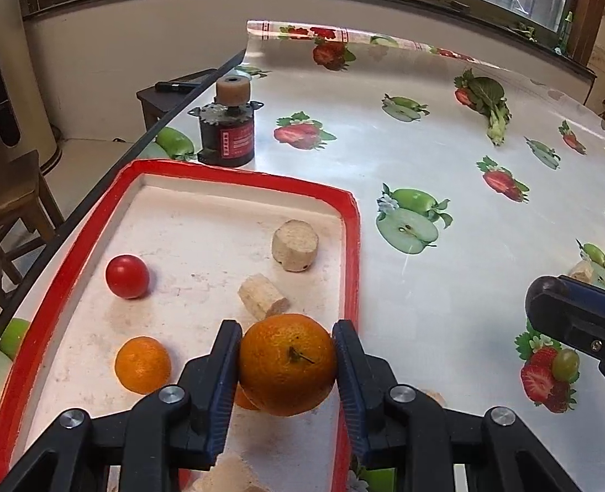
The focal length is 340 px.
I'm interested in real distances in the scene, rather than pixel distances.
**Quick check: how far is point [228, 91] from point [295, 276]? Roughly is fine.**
0.18 meters

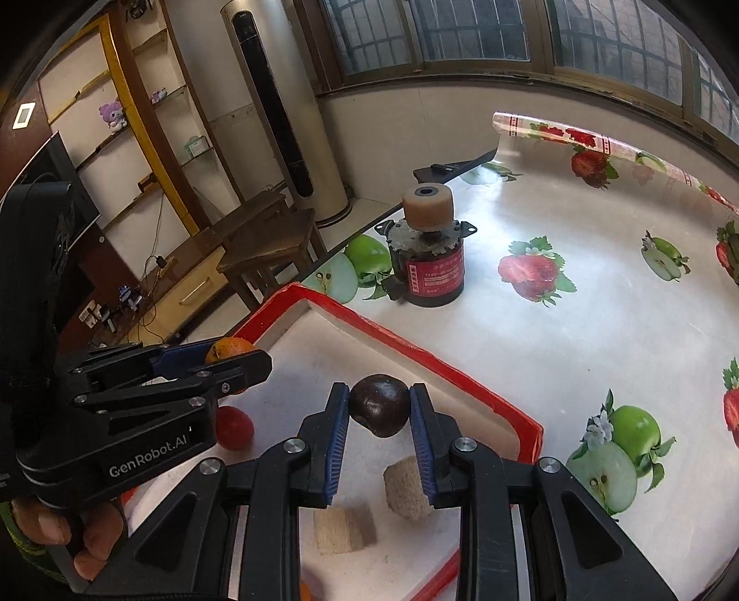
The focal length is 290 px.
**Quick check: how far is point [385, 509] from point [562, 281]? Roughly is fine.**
0.22 meters

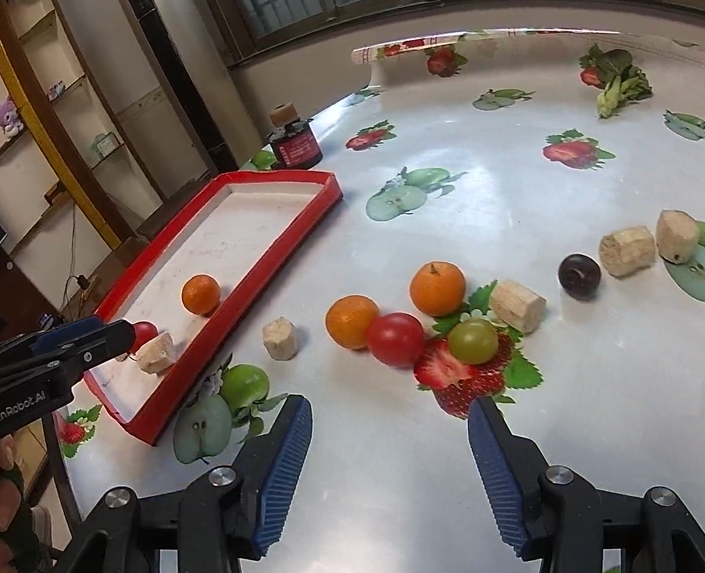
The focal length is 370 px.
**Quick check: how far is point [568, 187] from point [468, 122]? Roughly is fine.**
0.19 meters

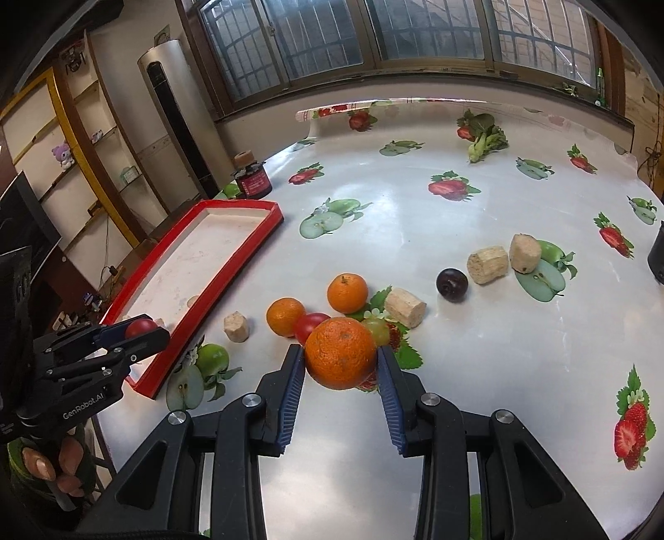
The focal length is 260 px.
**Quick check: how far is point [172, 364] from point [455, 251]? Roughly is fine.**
0.33 meters

